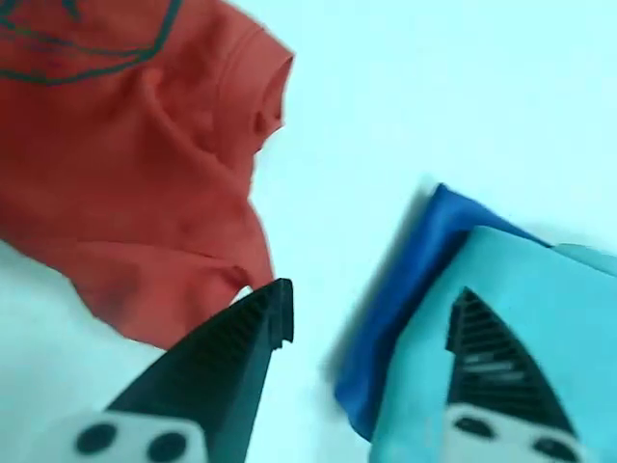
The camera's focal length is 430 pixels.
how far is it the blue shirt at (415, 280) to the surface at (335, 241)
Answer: 4.7 centimeters
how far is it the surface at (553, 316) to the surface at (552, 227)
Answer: 6.2 centimeters
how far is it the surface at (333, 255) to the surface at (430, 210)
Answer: 5.8 centimeters
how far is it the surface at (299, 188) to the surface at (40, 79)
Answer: 14.2 centimeters
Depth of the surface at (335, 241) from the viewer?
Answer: 24.1 centimeters
